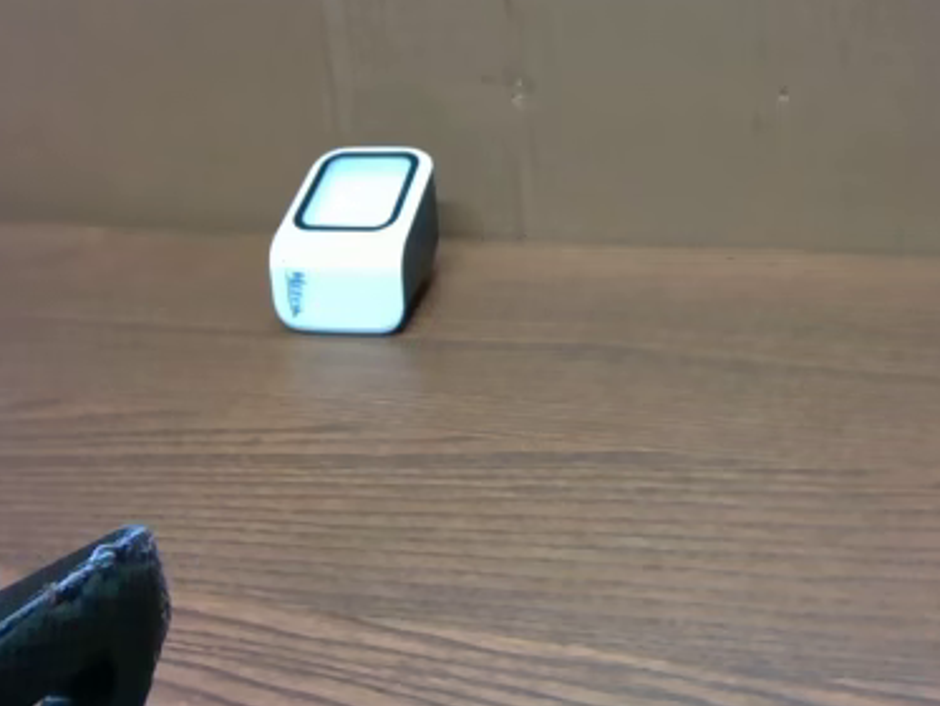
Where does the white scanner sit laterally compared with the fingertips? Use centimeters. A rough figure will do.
13 left
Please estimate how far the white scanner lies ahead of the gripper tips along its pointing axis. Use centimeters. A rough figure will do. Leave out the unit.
41
